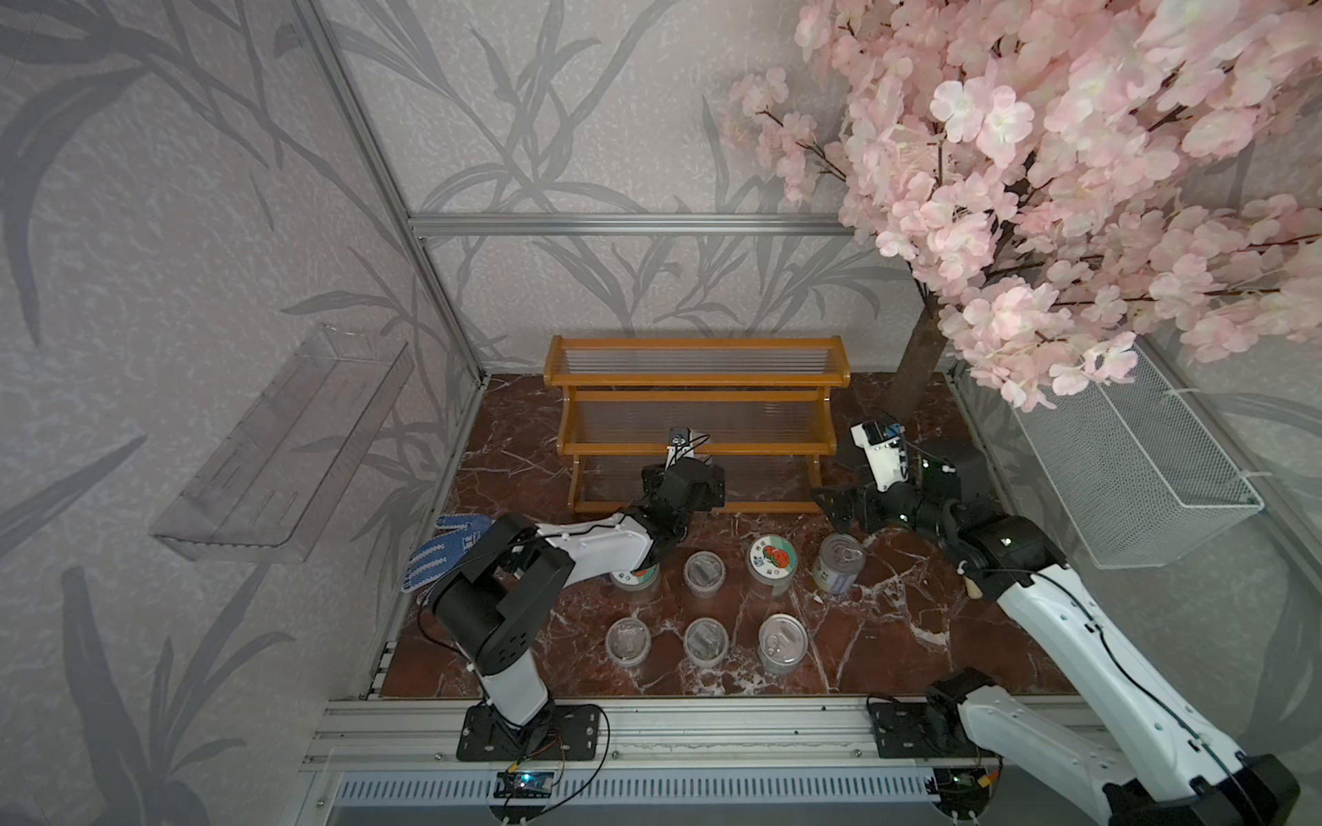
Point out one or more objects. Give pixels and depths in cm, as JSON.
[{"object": "brown tree trunk", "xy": [907, 392], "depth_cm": 91.5}]
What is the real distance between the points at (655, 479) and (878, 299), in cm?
66.3
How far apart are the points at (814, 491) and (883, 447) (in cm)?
12.1
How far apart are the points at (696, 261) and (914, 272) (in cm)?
55.5
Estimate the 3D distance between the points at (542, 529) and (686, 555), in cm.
38.6
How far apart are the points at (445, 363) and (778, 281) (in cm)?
76.7
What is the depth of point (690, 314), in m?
1.151
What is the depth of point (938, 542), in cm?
55.0
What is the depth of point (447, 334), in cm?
113.7
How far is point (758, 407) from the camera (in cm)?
117.1
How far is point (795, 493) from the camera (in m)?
1.022
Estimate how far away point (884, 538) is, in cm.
95.5
